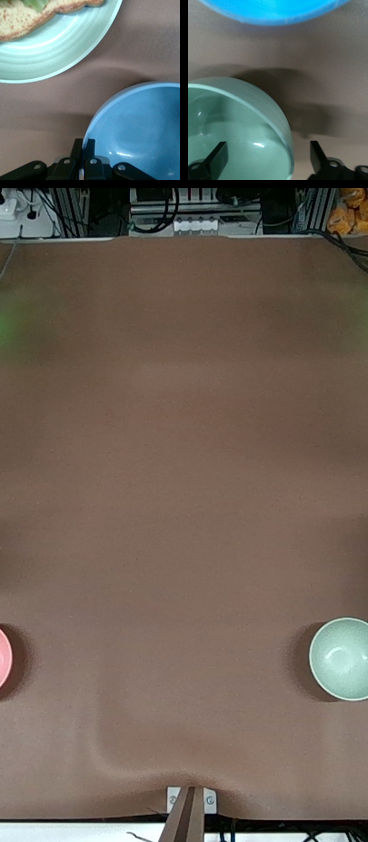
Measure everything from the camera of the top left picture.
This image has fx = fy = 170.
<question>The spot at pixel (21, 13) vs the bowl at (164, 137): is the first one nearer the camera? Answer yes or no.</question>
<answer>Yes.</answer>
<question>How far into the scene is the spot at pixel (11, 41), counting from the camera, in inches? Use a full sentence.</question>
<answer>Measured from the camera, the spot at pixel (11, 41) is 6.5 in away.</answer>
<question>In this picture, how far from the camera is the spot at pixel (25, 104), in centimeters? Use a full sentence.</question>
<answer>The distance from the camera to the spot at pixel (25, 104) is 19.4 cm.</answer>
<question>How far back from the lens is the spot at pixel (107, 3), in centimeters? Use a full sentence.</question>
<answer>The depth of the spot at pixel (107, 3) is 14.1 cm.</answer>
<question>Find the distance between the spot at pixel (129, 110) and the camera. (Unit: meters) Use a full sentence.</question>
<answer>The camera is separated from the spot at pixel (129, 110) by 0.187 m.</answer>
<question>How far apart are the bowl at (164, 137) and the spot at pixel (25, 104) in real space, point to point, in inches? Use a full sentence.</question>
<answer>The distance separating the bowl at (164, 137) and the spot at pixel (25, 104) is roughly 6.5 in.</answer>
